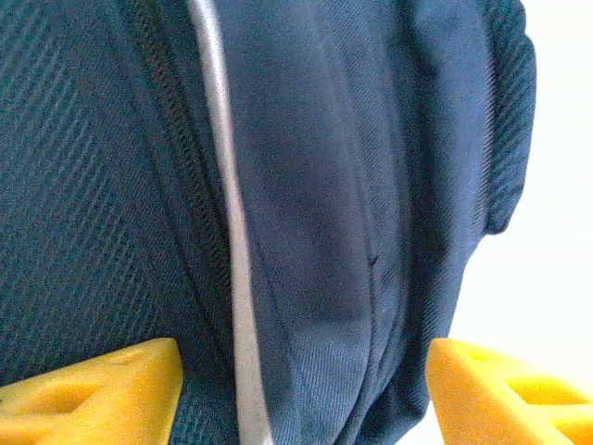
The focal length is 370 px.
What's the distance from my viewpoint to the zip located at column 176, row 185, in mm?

84 millimeters

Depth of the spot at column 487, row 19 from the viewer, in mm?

124 millimeters

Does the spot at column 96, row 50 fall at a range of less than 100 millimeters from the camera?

Yep

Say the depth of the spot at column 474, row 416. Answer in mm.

70 millimeters

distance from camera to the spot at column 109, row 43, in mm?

77 millimeters

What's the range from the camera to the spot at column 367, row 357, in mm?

109 millimeters

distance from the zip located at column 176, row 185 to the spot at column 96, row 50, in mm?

33 millimeters

